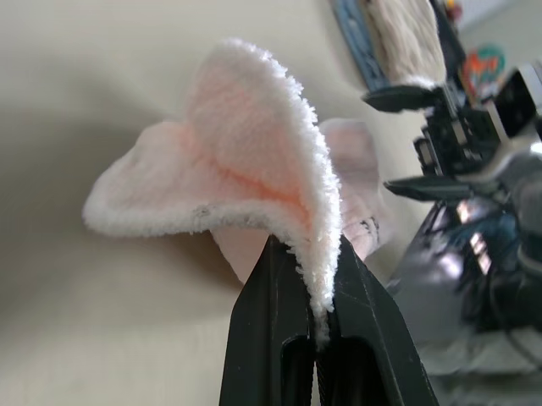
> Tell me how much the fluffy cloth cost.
Can't tell from the photo.
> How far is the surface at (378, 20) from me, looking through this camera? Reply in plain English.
44.9 centimetres, roughly.
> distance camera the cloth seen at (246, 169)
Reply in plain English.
I'd say 9.0 centimetres.
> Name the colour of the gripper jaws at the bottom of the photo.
Black.
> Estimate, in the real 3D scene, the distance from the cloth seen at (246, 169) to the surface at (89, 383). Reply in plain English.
10.7 centimetres
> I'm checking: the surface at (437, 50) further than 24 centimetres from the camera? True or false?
True.
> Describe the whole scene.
A black gripper pinches the edge of a fluffy pale pink and white cloth above a pale, plain surface. Another robot gripper with dark fingers is blurred on the right. Some folded fabric in blue and off-white lies in the background near the top.
